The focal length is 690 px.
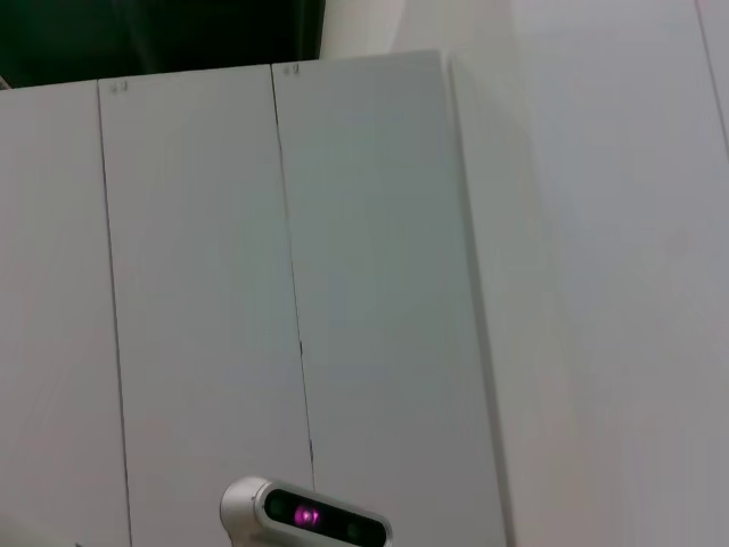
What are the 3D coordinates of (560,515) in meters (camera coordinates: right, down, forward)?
(0.289, 0.367, 1.067)

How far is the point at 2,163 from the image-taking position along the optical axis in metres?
1.496

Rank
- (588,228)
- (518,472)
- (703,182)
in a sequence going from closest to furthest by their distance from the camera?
(703,182)
(588,228)
(518,472)

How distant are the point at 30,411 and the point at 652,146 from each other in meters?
1.285

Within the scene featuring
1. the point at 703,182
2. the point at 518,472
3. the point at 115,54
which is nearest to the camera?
the point at 703,182

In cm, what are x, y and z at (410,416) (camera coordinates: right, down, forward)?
(7.7, 28.3, 139.1)

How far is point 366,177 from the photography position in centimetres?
146.6

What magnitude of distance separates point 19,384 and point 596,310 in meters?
1.168

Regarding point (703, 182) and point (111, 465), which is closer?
point (703, 182)

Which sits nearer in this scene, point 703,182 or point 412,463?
point 703,182

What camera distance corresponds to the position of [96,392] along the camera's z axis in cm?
142.7

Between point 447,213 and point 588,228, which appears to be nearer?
point 588,228

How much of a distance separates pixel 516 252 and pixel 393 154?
428mm

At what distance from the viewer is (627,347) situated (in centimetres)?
80.1

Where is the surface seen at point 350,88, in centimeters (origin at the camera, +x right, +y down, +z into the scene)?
(-4.8, -40.7, 149.4)

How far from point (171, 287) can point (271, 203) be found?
0.900 feet

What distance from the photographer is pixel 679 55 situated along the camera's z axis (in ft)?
2.151

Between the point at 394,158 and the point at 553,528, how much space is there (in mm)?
782

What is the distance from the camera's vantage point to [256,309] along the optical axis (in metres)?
1.438

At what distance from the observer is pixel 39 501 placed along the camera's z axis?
140.3 centimetres

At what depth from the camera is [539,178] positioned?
3.250 feet

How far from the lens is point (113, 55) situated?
155.94 inches

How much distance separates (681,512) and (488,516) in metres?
0.672
